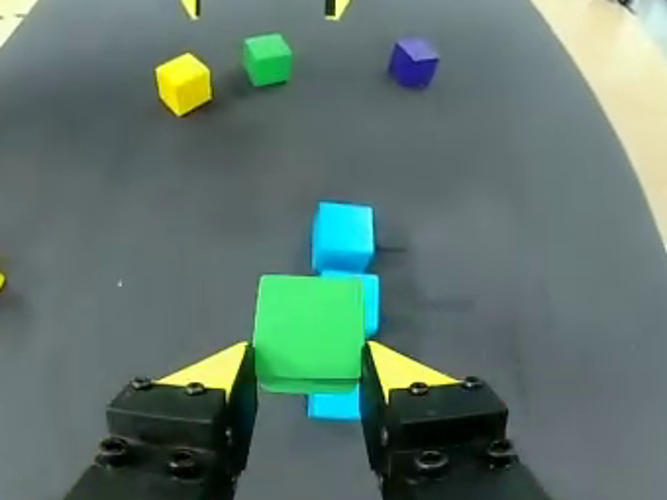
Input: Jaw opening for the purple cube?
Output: Approximately 0.041 meters.
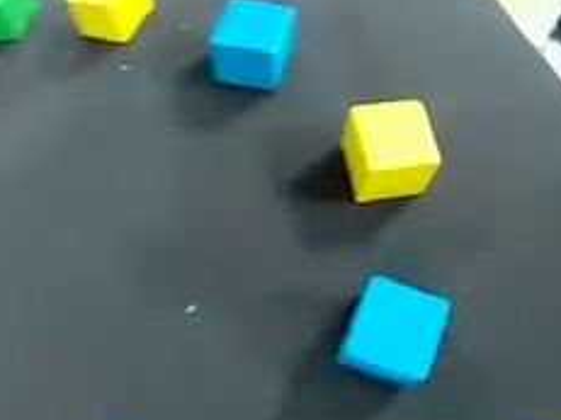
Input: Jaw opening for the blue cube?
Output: Approximately 0.032 meters.
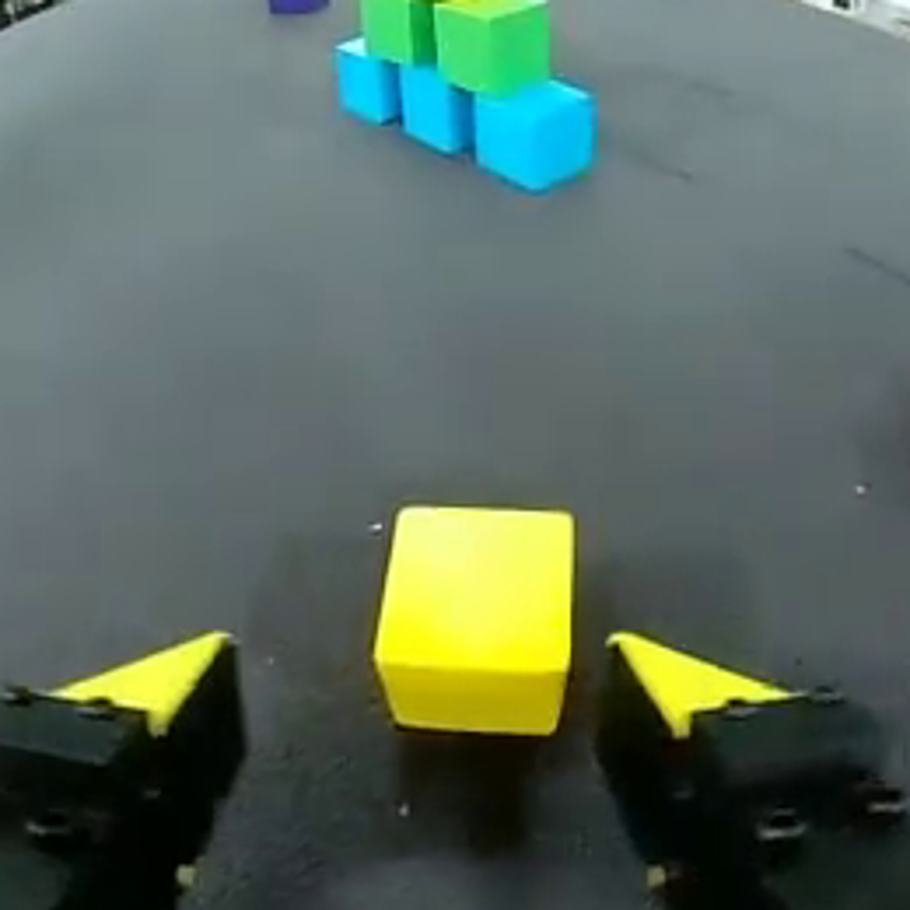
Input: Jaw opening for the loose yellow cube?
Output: Approximately 0.029 meters.
